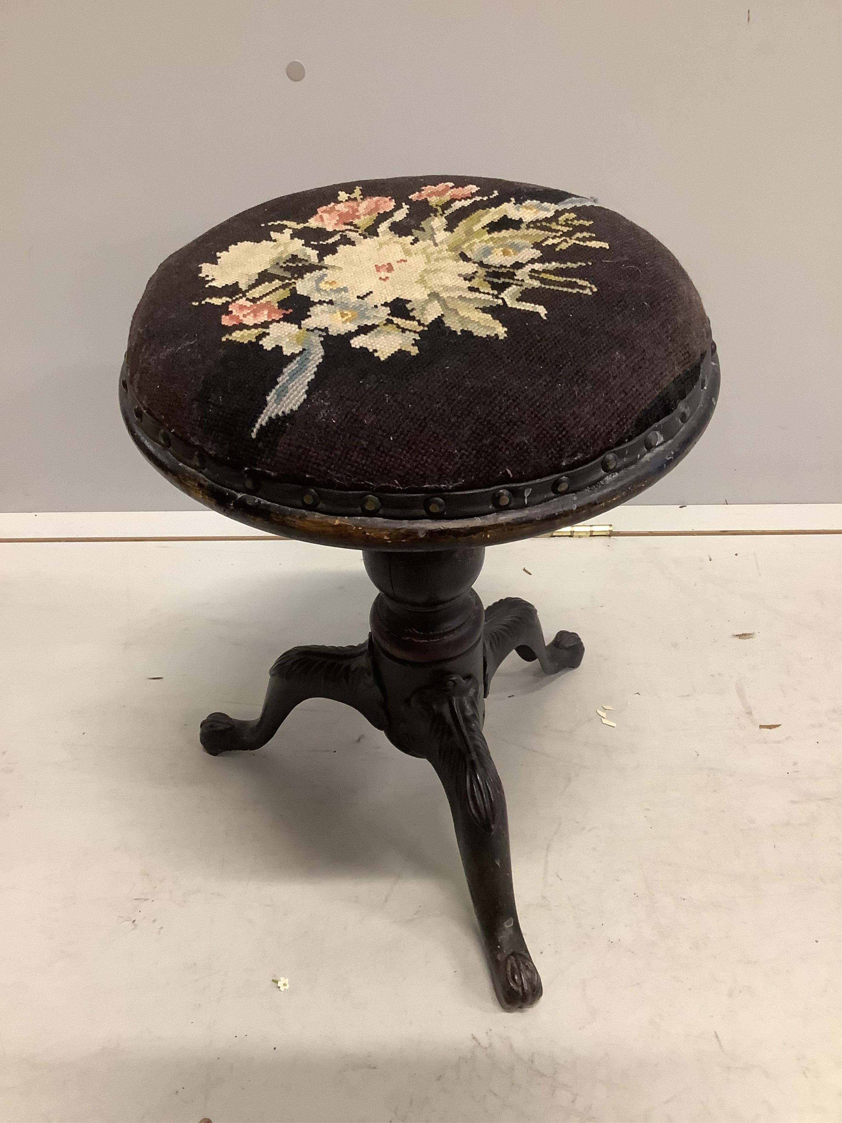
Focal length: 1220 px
- shallower of the tripod base at (x=429, y=714) and the round upholstered seat at (x=418, y=359): The round upholstered seat
- est. length of the round upholstered seat at (x=418, y=359): 33 centimetres
- estimated width of the tripod base at (x=429, y=714): 35 centimetres
- distance from camera to the scrolled carved foot at (x=295, y=688): 96 centimetres
